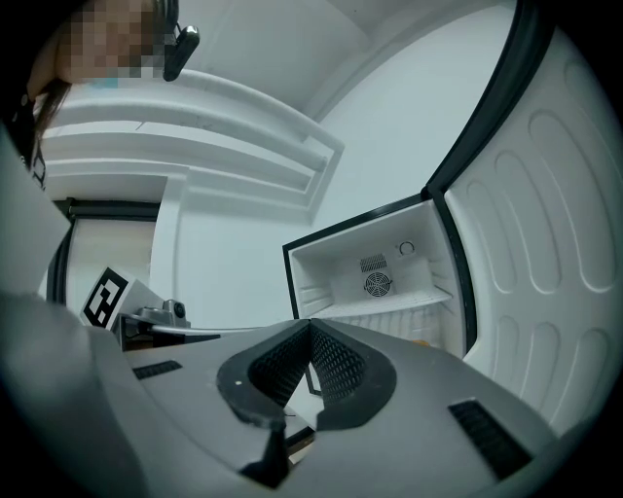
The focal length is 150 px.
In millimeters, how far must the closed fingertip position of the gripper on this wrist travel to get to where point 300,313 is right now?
300

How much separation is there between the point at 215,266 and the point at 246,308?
0.909ft

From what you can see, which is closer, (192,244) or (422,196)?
(422,196)

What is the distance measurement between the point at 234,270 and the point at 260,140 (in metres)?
0.800

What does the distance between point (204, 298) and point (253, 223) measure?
0.539 meters

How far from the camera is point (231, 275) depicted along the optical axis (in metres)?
0.726

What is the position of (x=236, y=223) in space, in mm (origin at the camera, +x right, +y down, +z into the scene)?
(-466, -150, 840)

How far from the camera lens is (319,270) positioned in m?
0.516

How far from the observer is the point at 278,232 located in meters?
1.045

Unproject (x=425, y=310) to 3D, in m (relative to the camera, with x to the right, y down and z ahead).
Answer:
(0.357, 0.199, 0.370)

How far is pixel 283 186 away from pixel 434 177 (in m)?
1.182

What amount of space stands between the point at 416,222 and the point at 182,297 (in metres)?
0.930

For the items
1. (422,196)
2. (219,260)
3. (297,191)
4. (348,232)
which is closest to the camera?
(422,196)

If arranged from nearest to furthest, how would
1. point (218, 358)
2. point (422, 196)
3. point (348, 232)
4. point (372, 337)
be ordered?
1. point (218, 358)
2. point (372, 337)
3. point (422, 196)
4. point (348, 232)

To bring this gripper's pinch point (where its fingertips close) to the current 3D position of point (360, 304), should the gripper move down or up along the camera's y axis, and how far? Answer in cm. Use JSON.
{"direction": "down", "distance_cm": 12.5}

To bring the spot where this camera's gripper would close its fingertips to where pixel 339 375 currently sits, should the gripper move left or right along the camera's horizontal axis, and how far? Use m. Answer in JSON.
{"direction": "right", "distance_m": 0.024}

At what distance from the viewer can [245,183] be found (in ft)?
3.200

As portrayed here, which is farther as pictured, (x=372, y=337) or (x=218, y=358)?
(x=372, y=337)

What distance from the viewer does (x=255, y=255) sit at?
2.842 ft

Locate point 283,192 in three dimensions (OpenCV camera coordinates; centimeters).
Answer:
(-24.3, -48.4, 122.2)

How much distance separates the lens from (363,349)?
63 millimetres

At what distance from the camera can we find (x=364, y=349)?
6.3cm

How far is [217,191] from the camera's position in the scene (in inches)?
31.79

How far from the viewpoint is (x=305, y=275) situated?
43.8 centimetres

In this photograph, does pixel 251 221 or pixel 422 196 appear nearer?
pixel 422 196

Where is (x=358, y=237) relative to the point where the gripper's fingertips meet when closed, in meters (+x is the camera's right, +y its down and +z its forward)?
(0.131, -0.078, 0.268)

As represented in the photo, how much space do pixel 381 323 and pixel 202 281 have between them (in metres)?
0.799
